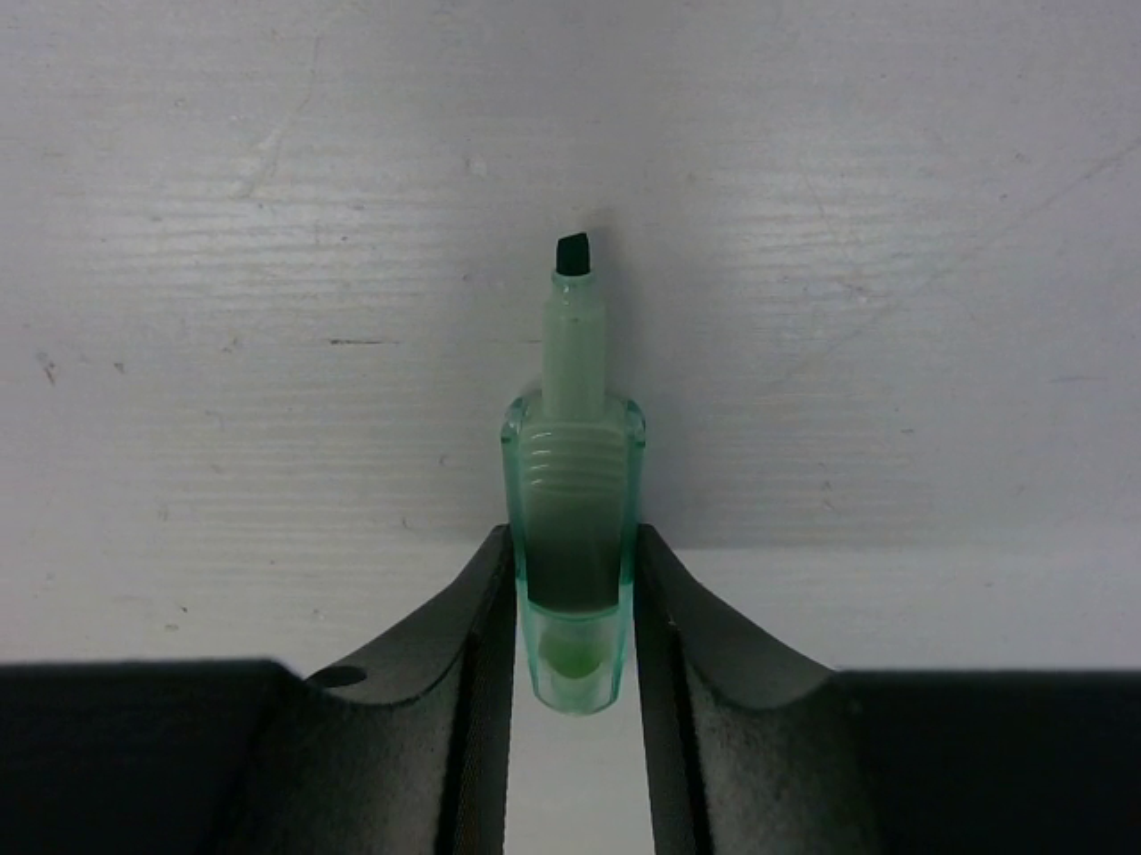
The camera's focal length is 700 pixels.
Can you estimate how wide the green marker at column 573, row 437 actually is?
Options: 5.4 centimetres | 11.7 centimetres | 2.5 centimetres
2.5 centimetres
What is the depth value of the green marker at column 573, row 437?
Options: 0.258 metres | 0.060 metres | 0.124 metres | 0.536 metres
0.124 metres
